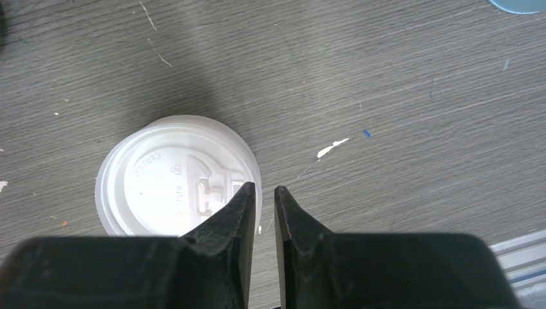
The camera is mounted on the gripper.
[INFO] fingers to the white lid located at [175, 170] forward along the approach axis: 0.010 meters
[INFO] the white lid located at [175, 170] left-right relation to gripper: left
